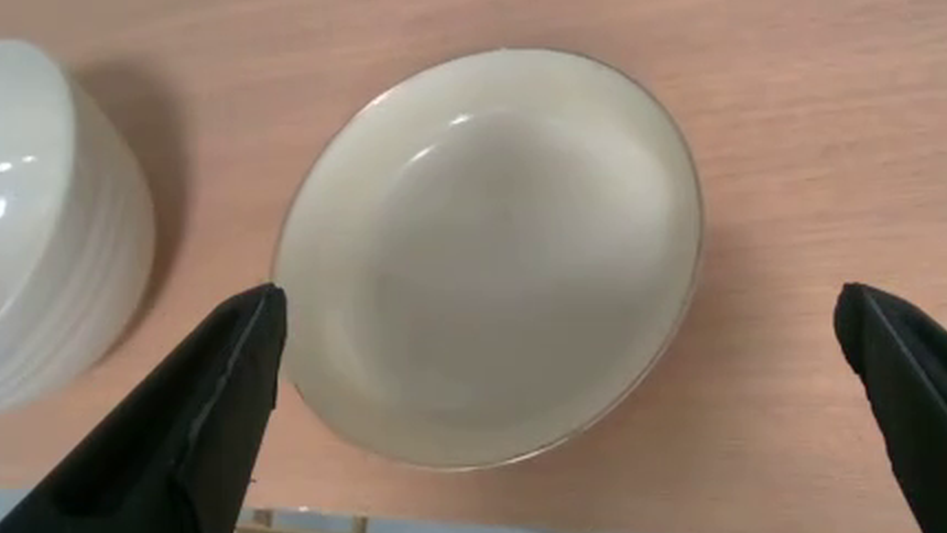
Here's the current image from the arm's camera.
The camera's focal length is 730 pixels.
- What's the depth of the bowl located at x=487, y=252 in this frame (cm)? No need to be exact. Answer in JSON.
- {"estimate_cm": 27}
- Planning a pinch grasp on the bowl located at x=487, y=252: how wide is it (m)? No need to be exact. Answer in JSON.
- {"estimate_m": 0.15}
